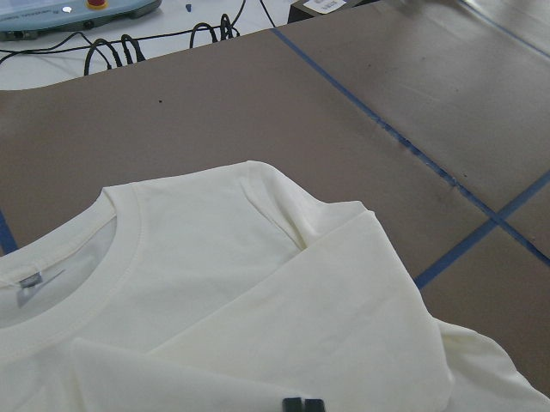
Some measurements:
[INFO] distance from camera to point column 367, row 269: 331 mm.
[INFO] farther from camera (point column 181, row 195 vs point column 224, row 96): Point column 224, row 96.
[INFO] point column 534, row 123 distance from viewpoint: 543 mm.
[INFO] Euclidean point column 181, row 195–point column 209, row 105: 153 mm.
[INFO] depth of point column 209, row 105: 486 mm.
